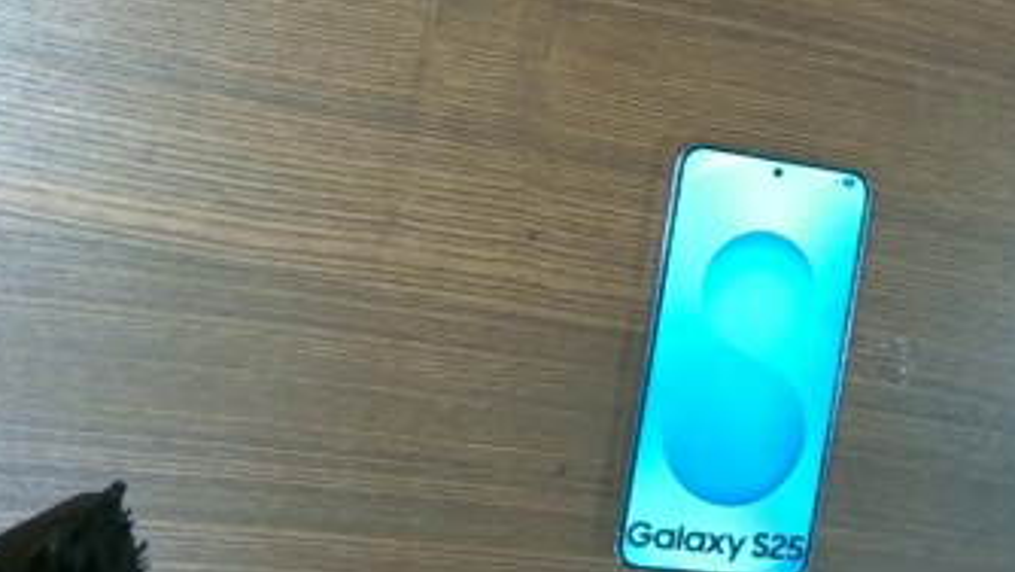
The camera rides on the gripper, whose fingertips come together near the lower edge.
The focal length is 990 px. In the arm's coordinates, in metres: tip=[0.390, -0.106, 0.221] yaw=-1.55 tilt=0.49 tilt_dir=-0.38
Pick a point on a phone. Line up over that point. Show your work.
Phone: pixel (767, 214)
Spot straight below the gripper: (470, 299)
Error right in the picture ≈ 0.100 m
Error up in the picture ≈ 0.029 m
Picture right, in the arm's axes = (cos(yaw), sin(yaw)) = (cos(-1.55), sin(-1.55)) = (0.021, -1.000)
Picture up, in the arm's axes = (-sin(yaw), cos(yaw)) = (1.000, 0.021)
Move = error right × picture right + error up × picture up = 0.100 × (0.021, -1.000) + 0.029 × (1.000, 0.021) = (0.031, -0.099) m
New position = tip + move = (0.390, -0.106) + (0.031, -0.099) = (0.421, -0.205) m
Distance to move = √(0.031² + (-0.099)²) = 0.104 m
Lined up before moving (within 0.02 m)? 0.104 ≥ 0.02, so no
